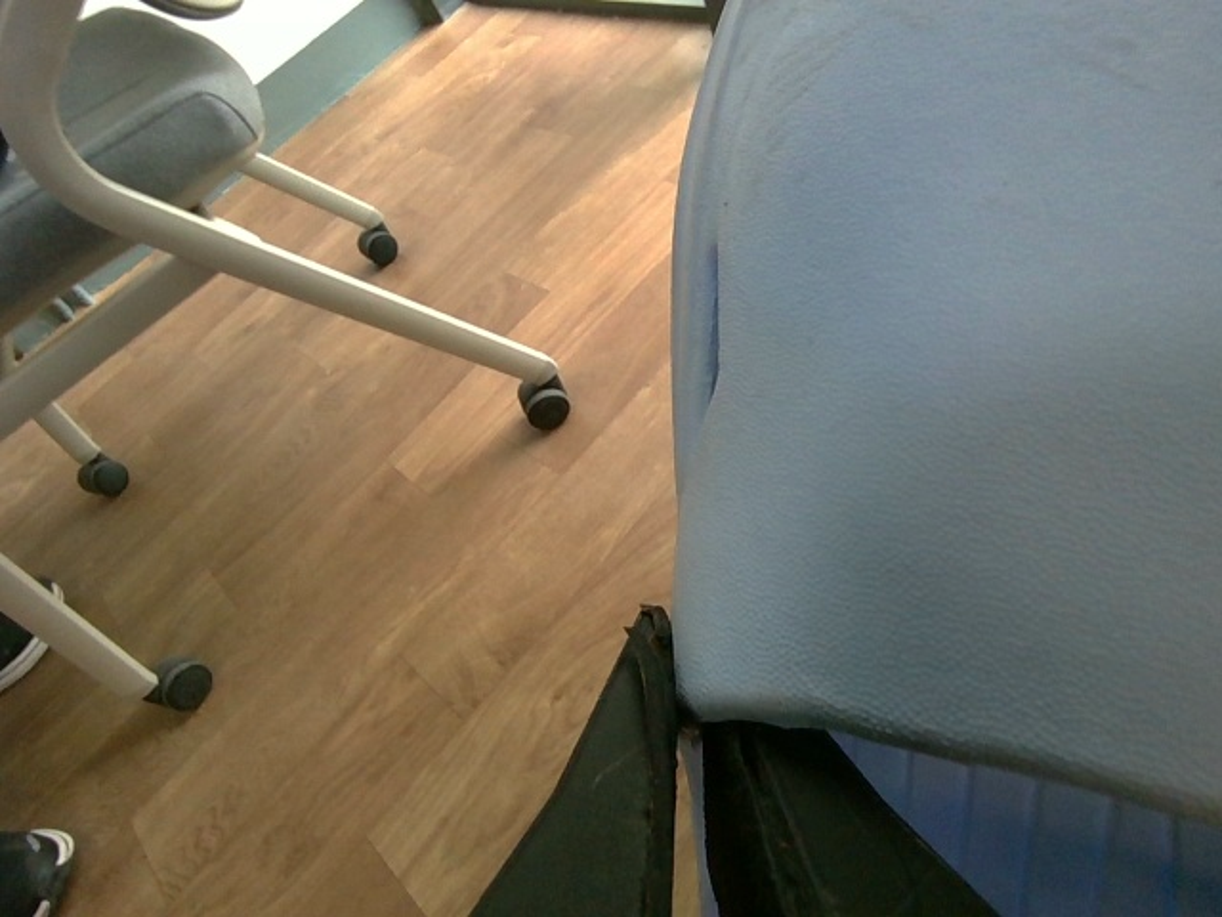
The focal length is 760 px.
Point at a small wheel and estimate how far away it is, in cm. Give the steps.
Pixel: (184, 679)
Endpoints: (157, 676), (209, 693)
Size in the image = √((209 - 157)² + (693 - 676)²) = 55 px
Real size ≈ 5.1 cm
Depth = focal length × real size / size in the image = 760 × 5.1 / 55 = 70.5 cm
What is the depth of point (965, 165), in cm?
7.4
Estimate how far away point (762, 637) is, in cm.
7.0
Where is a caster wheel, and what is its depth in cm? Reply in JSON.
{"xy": [545, 402], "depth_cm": 76.1}
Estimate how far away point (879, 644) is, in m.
0.07
